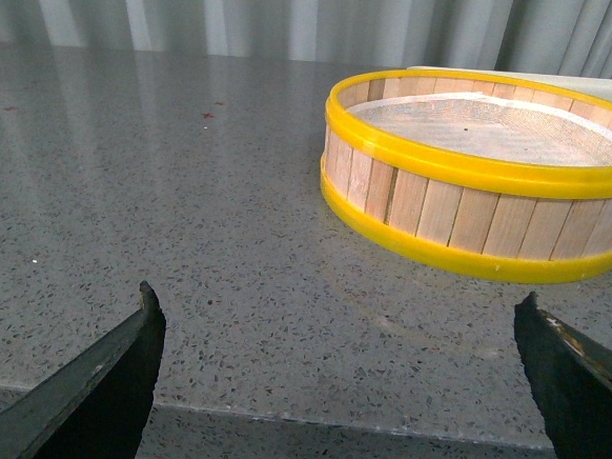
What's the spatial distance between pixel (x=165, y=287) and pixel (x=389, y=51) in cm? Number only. 66.2
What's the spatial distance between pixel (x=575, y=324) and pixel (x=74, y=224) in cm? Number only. 28.7
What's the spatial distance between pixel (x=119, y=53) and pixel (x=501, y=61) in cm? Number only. 69.9
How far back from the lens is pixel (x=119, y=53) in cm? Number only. 77.0
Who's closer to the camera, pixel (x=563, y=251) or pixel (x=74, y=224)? pixel (x=563, y=251)
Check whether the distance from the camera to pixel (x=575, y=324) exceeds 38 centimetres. no
